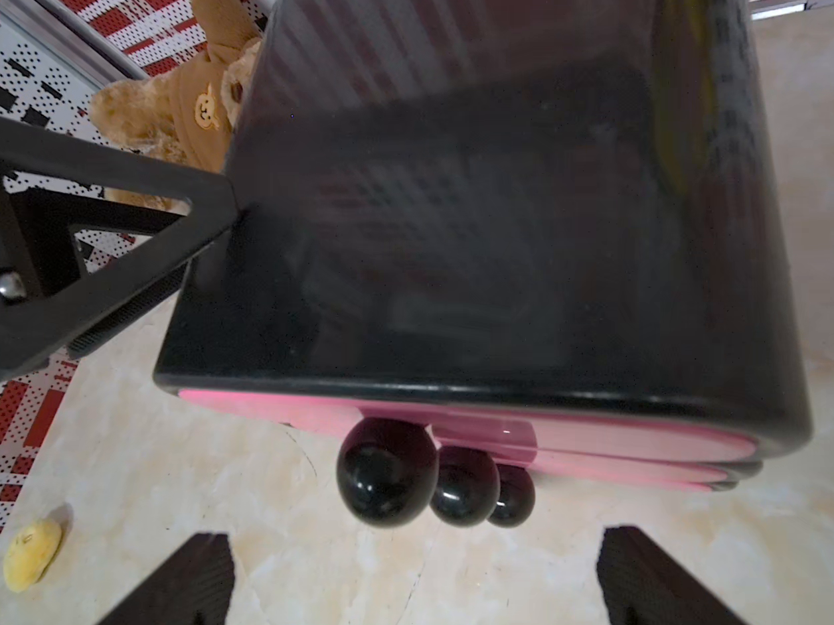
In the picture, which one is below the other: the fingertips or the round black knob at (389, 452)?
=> the fingertips
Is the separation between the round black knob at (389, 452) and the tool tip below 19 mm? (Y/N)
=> N
